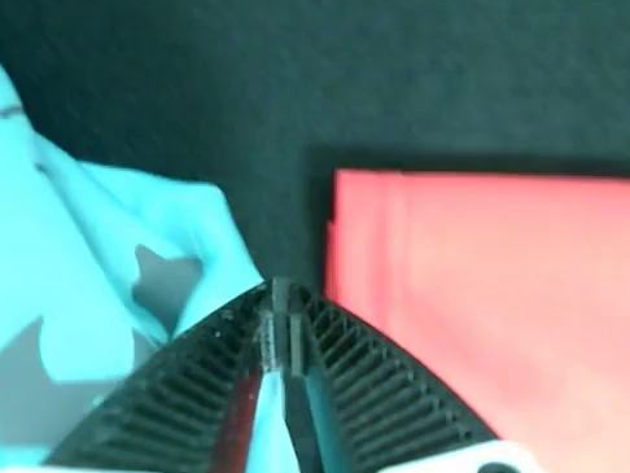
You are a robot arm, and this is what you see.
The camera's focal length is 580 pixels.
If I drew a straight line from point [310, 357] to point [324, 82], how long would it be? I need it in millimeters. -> approximately 93 mm
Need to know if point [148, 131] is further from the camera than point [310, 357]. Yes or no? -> yes
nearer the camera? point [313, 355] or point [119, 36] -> point [313, 355]
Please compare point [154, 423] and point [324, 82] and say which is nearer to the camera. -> point [154, 423]
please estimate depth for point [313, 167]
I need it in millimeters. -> approximately 178 mm
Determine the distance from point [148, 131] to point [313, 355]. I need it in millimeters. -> approximately 108 mm
